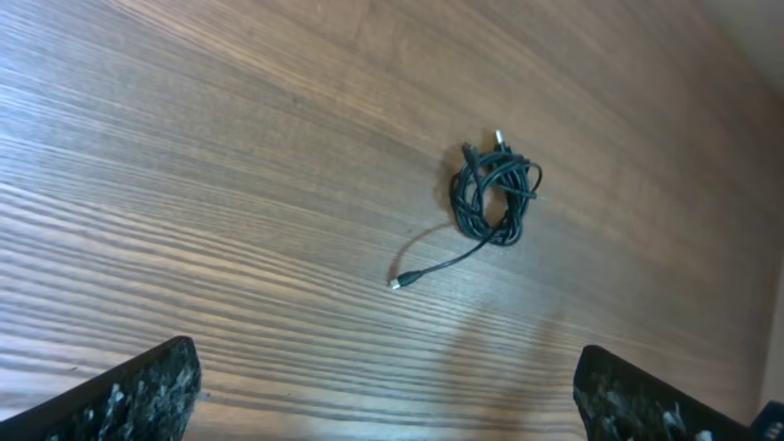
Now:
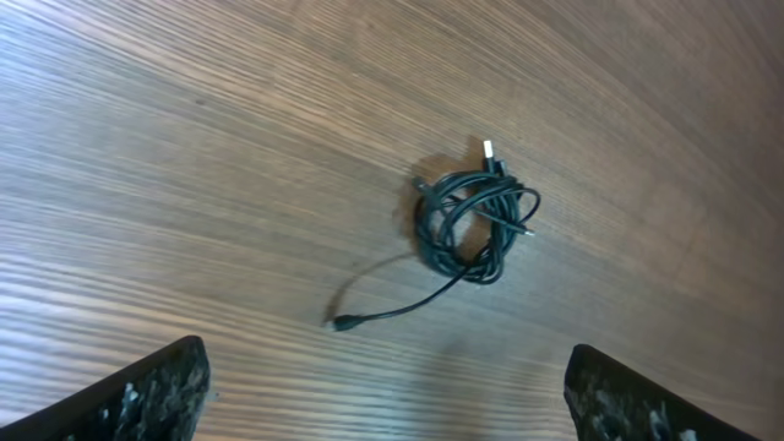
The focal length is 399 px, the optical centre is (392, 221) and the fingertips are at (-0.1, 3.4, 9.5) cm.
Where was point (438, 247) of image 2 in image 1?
[473, 212]
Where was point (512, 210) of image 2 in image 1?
[523, 181]
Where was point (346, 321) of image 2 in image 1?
[408, 276]
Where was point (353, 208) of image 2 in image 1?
[405, 185]
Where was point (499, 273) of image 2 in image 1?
[518, 236]
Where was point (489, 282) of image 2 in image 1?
[510, 244]
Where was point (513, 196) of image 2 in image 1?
[523, 170]
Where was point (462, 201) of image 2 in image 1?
[486, 175]
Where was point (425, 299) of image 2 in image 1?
[463, 261]
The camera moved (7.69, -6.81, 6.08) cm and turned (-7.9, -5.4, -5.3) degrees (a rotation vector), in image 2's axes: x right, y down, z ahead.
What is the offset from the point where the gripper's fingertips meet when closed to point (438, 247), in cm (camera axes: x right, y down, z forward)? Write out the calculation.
Same point in image 1: (473, 212)
Lens distortion: small
Without the rotation = (473, 212) rotated by (7.9, 5.4, 5.3) degrees = (517, 165)
Disparity in y = 165 - 247 = -82 px
Pixels from centre = 165 - 221 = -56 px
Depth = (focal length × move down - pixels from centre × move ahead) / disparity = (399 × (-6.81) - (-56) × 6.08) / (-82) = (-2717.19 - (-340.48)) / (-82) = -2376.71 / (-82) = 29.0 cm
Right of the camera = (x - centre x) × depth / focal length = (438 - 392) × 29.0 / 399 = 3.3 cm
Down from the camera = (y - centre y) × depth / focal length = (247 - 221) × 29.0 / 399 = 1.9 cm
From the fingertips = (right, down, depth) - fingertips = (3.3, 1.9, 29.0) - (-0.1, 3.4, 9.5) = (3.4, -1.5, 19.5) cm
Between the fingers? no
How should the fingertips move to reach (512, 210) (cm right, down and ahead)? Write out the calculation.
Same point in image 1: (523, 181)
Lens distortion: small
Without the rotation = (523, 181) rotated by (7.9, 5.4, 5.3) degrees = (576, 137)
Disparity in y = 137 - 210 = -73 px
Pixels from centre = 137 - 221 = -84 px
Depth = (focal length × move down - pixels from centre × move ahead) / disparity = (399 × (-6.81) - (-84) × 6.08) / (-73) = (-2717.19 - (-510.72)) / (-73) = -2206.47 / (-73) = 30.2 cm
Right of the camera = (x - centre x) × depth / focal length = (512 - 392) × 30.2 / 399 = 9.1 cm
Down from the camera = (y - centre y) × depth / focal length = (210 - 221) × 30.2 / 399 = -0.8 cm
From the fingertips = (right, down, depth) - fingertips = (9.1, -0.8, 30.2) - (-0.1, 3.4, 9.5) = (9.2, -4.2, 20.7) cm
Between the fingers? no
